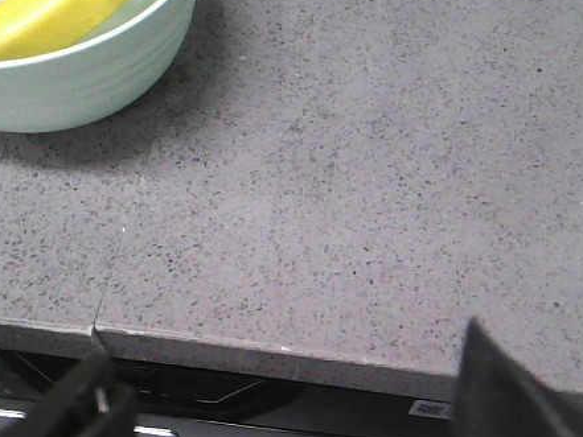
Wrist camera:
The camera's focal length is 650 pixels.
Question: Need to know if pixel (x=423, y=131) is further from the camera than the bowl at (x=58, y=81).
Answer: Yes.

Question: Does pixel (x=123, y=398) fall at a range of less than 21 centimetres from the camera?
Answer: Yes.

